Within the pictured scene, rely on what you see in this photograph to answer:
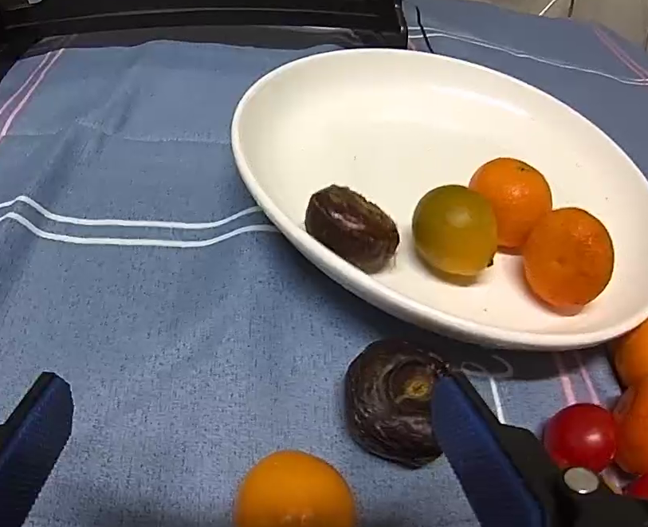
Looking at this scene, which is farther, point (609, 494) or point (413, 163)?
point (413, 163)

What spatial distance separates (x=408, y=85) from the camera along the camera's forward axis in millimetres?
332

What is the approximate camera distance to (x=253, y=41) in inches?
15.77

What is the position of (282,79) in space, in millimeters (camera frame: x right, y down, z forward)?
(-23, -113, 286)

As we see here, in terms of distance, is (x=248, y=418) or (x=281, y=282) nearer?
(x=248, y=418)

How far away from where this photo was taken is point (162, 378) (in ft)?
0.57

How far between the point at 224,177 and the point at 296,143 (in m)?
0.05

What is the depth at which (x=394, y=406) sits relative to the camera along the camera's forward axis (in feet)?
0.52

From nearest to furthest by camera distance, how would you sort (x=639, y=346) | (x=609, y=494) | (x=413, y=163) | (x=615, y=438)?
(x=609, y=494) < (x=615, y=438) < (x=639, y=346) < (x=413, y=163)

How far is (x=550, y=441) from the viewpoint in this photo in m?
0.16

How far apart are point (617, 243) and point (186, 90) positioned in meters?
0.30

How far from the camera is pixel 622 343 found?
7.68 inches

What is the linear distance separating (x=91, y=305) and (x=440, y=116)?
10.04 inches

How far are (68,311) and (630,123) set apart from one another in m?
0.49

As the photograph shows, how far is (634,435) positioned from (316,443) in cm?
12.3

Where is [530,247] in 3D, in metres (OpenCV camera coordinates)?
(0.095, -0.007, 0.211)

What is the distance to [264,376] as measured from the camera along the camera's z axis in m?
0.18

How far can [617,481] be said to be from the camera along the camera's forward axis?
6.39 inches

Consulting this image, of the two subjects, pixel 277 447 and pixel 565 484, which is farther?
pixel 277 447

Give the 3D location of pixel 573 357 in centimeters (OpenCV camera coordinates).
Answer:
(11.8, 4.4, 20.6)

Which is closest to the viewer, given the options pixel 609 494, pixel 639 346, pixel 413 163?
pixel 609 494

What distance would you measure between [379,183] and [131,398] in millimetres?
172

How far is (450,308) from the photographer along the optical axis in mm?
206
